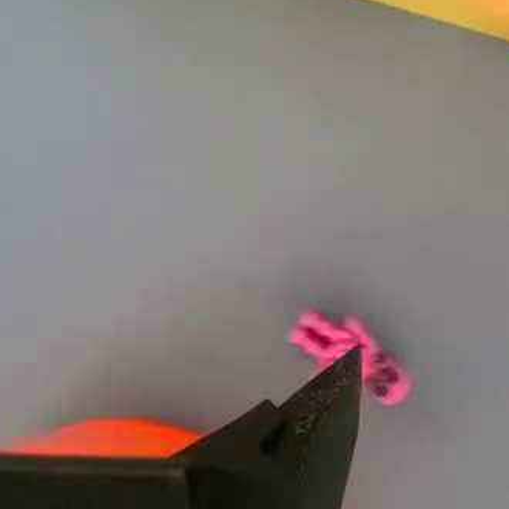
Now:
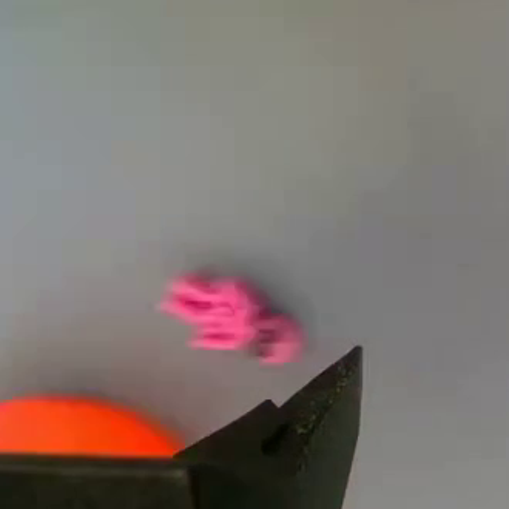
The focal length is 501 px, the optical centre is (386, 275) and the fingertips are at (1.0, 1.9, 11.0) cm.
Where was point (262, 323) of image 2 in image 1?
[383, 364]
